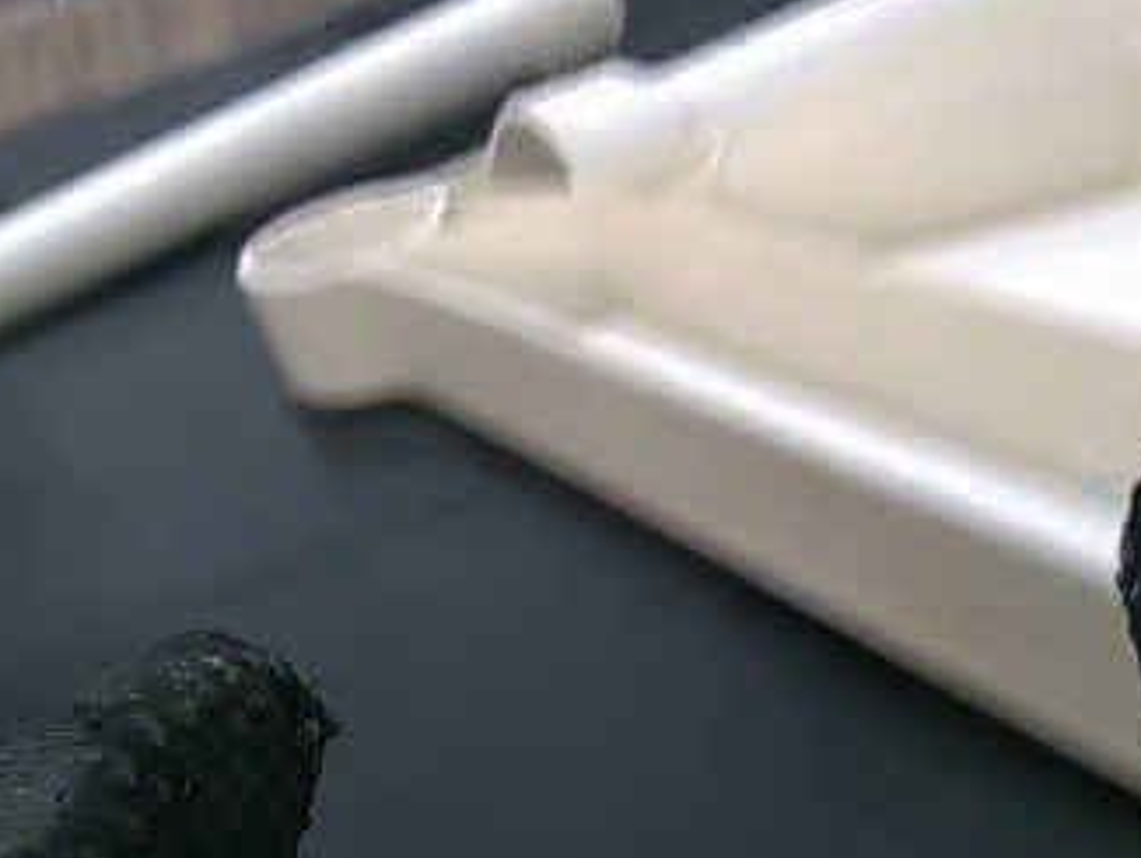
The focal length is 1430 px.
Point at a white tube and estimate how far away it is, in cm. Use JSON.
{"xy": [544, 8], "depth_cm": 54.2}
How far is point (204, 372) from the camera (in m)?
0.403
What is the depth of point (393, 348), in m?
0.352
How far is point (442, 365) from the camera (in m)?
0.340
